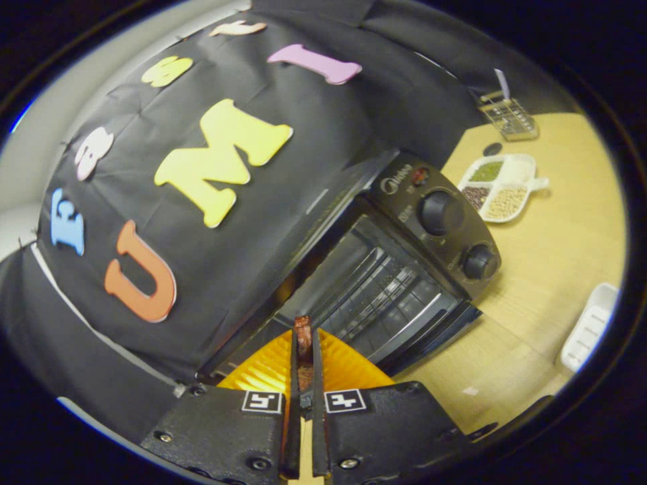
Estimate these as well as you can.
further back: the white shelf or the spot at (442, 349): Not in frame.
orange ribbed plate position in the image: (341, 367)
